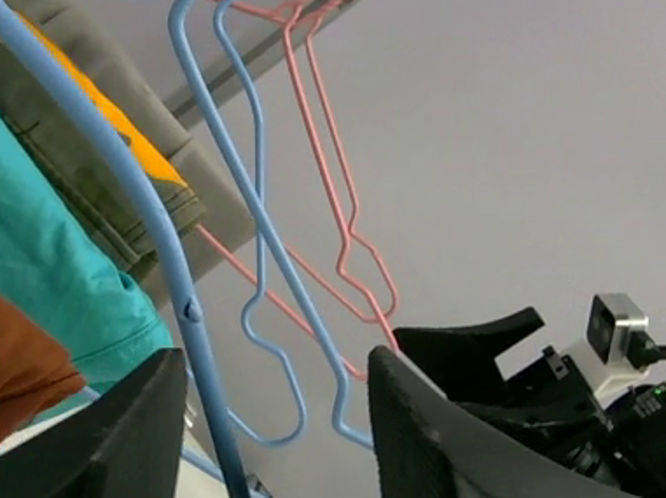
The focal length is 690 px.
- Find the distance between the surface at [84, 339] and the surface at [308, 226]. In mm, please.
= 516
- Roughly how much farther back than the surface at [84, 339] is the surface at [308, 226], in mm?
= 503
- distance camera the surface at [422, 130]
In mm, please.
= 754
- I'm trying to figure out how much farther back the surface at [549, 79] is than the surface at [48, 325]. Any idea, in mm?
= 413
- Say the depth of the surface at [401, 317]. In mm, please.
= 826
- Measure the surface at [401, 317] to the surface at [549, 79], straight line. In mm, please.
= 307
